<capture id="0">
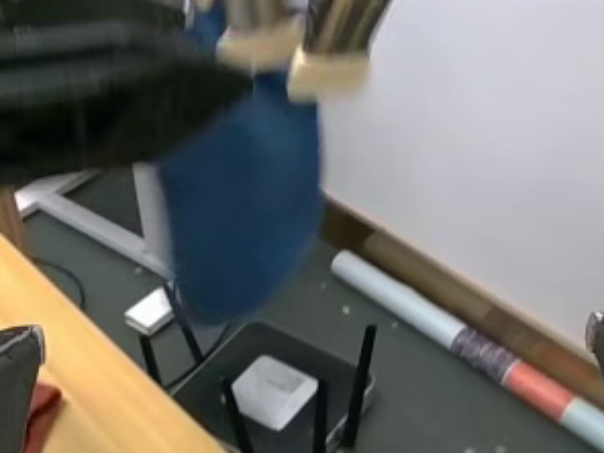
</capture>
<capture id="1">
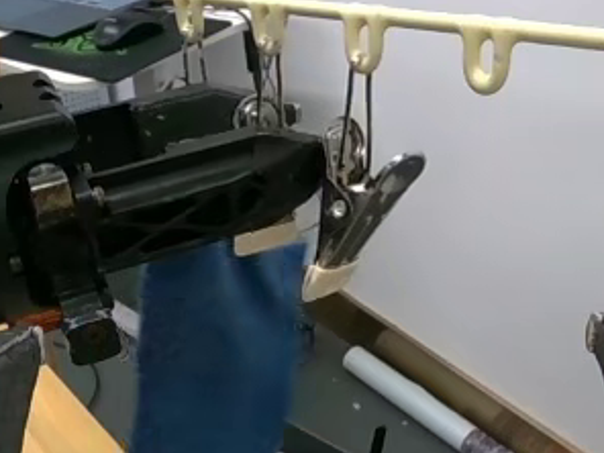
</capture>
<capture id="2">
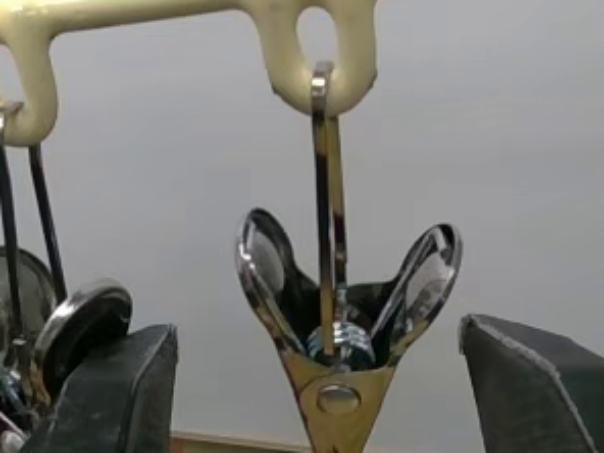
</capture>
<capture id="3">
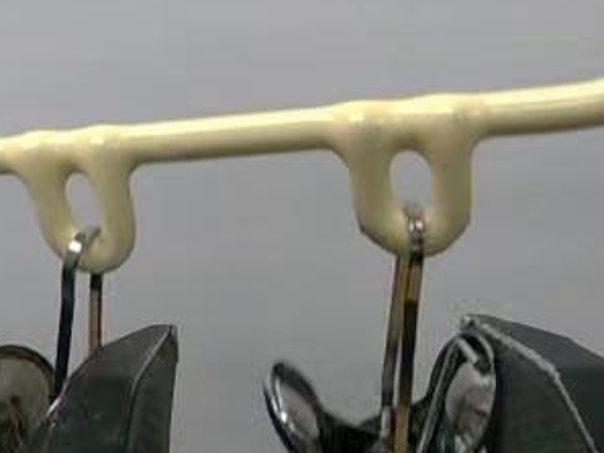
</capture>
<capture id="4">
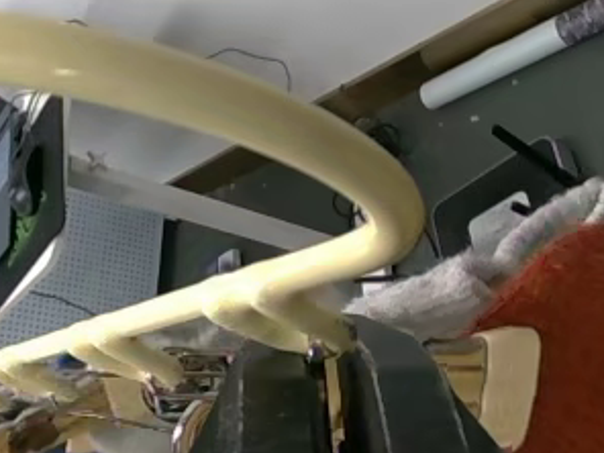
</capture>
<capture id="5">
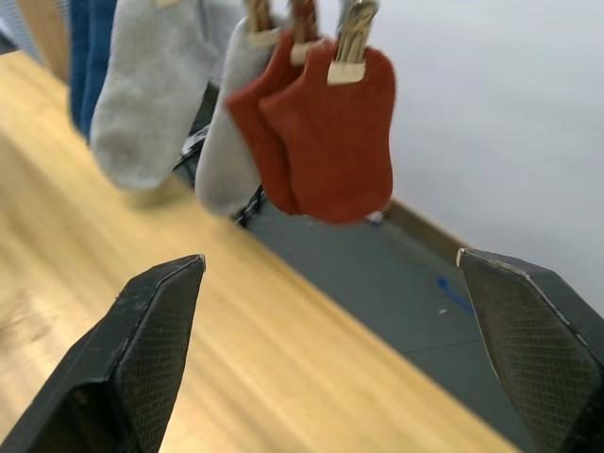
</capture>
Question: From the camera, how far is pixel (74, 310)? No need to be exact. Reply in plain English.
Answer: That's 322 mm.

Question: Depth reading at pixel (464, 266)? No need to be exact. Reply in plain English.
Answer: Around 103 mm.

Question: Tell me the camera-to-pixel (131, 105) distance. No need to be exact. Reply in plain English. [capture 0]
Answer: About 156 mm.

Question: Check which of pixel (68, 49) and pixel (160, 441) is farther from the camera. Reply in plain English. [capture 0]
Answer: Pixel (160, 441) is further.

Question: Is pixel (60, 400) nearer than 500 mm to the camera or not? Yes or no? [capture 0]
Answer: yes

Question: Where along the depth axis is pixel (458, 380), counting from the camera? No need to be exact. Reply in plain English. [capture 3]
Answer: Maybe 106 mm.

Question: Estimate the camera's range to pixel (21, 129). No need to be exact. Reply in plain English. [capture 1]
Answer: 172 mm.

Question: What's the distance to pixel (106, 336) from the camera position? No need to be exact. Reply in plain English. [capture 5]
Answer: Roughly 63 mm.

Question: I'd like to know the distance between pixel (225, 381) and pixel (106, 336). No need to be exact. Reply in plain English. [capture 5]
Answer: My estimate is 261 mm.

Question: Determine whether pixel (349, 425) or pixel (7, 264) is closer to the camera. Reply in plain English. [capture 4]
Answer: Pretty sure it's pixel (349, 425).

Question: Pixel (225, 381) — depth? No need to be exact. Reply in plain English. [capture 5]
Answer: Approximately 298 mm.

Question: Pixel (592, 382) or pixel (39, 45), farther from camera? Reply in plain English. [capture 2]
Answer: Pixel (39, 45) is further.

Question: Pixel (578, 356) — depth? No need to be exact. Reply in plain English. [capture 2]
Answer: Its depth is about 84 mm.

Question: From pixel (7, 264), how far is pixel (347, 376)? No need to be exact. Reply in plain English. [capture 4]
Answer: approx 993 mm

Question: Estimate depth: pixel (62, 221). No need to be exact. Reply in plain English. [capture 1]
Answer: Depth: 174 mm.

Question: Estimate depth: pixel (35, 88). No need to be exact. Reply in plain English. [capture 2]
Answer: Pixel (35, 88) sits about 149 mm away.

